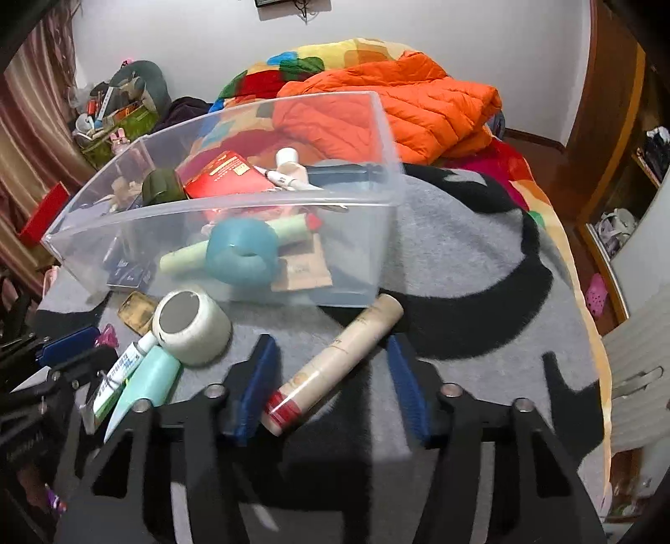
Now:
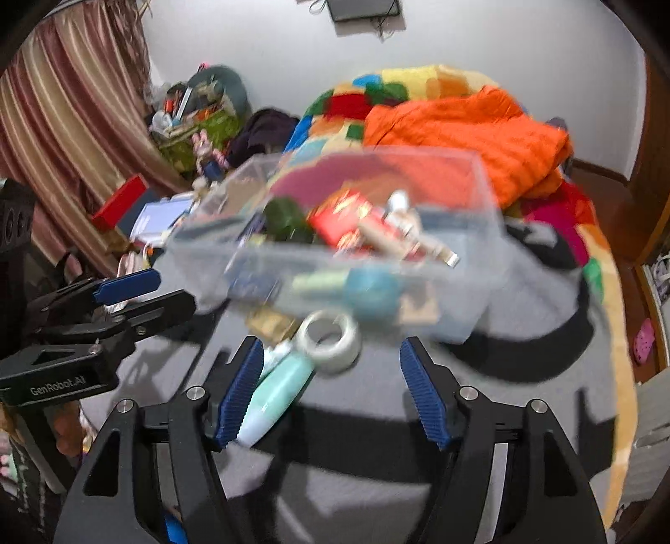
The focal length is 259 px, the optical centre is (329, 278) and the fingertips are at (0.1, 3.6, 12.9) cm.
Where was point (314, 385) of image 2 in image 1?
[184, 382]
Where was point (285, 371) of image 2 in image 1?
[148, 368]
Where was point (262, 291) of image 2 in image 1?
[135, 275]
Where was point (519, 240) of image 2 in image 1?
[439, 182]
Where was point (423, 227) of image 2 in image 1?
[310, 179]
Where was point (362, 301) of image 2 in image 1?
[230, 264]
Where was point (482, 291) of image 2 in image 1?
[376, 222]
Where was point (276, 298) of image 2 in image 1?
[150, 282]
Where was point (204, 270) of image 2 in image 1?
[85, 261]
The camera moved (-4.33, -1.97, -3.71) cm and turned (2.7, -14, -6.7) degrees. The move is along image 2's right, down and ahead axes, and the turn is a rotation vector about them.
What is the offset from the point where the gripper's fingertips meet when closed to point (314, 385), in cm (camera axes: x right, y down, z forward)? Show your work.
Match in image 1: (184, 382)
Lens distortion: too large to triangulate
Depth by eye ≈ 16.4 cm
Right of the camera ≈ -1.0 cm
Down from the camera ≈ 7.3 cm
Offset = (right, down, depth) - fingertips = (-1.0, 7.3, 16.4) - (0.1, 3.6, 12.9) = (-1.1, 3.7, 3.5) cm
Between the fingers? no
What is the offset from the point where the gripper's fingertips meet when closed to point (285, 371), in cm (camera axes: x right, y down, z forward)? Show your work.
Match in image 1: (148, 368)
Lens distortion: too large to triangulate
Depth by eye ≈ 16.1 cm
Right of the camera ≈ -2.9 cm
Down from the camera ≈ 6.1 cm
Offset = (right, down, depth) - fingertips = (-2.9, 6.1, 16.1) - (0.1, 3.6, 12.9) = (-3.0, 2.5, 3.2) cm
Between the fingers? no
